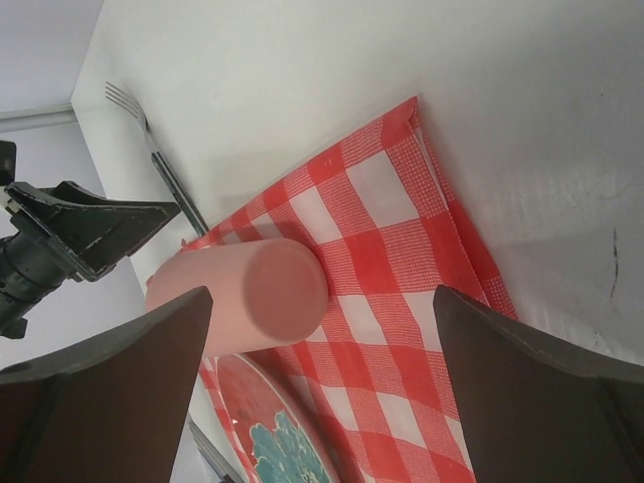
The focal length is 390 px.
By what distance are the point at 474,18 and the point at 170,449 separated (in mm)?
162

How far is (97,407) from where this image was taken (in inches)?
2.92

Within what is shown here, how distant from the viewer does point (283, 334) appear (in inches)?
8.60

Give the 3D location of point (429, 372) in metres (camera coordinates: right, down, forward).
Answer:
(0.049, 0.064, 0.199)

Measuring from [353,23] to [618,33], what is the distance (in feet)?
0.334

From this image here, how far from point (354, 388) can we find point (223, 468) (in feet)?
2.089

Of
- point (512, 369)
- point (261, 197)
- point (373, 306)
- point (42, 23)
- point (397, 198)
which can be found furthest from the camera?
point (42, 23)

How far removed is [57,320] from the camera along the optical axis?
762 millimetres

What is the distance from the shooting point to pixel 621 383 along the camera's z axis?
0.055 metres

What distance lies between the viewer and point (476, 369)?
0.106 m

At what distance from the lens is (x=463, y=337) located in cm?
11.6

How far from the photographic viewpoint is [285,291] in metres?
0.223

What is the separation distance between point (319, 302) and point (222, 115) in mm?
156

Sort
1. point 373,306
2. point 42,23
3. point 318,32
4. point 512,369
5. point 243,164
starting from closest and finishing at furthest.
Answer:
1. point 512,369
2. point 318,32
3. point 373,306
4. point 243,164
5. point 42,23

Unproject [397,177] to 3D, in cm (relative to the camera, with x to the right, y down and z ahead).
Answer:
(2.8, -2.7, 16.6)

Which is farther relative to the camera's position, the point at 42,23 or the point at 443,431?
the point at 42,23

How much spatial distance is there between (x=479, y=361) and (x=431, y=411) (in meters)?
0.119

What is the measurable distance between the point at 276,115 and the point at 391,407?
18.7cm

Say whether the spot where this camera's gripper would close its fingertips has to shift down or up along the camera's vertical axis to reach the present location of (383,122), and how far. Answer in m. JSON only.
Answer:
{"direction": "up", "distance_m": 0.066}

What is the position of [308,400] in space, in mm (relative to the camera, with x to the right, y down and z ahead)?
(-18, 127, 321)

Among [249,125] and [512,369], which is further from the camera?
[249,125]

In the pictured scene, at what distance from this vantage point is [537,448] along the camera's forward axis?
0.077 m

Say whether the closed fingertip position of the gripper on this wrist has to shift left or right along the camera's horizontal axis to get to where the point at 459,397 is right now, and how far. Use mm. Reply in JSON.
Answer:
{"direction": "right", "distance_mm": 40}

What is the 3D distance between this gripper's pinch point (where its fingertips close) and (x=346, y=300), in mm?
87

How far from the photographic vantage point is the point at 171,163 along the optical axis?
1.334ft

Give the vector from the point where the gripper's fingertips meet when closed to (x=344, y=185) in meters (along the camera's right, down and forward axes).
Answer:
(0.008, -0.045, 0.044)
